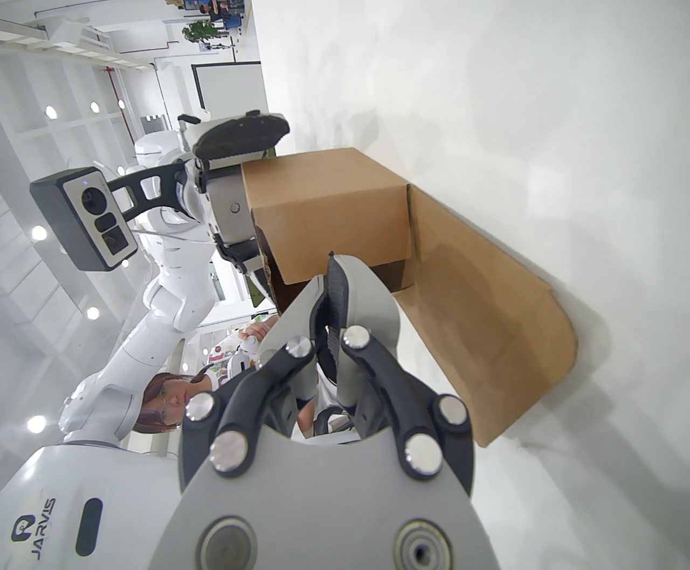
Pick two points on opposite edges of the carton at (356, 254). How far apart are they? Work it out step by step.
Actual size: about 17.0 cm
Endpoints: (244, 179), (553, 386)
Apparent size = sqrt((553 - 244)^2 + (386 - 179)^2) = 372 px
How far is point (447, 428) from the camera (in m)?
0.063
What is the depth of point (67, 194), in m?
0.143
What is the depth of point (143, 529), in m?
0.319
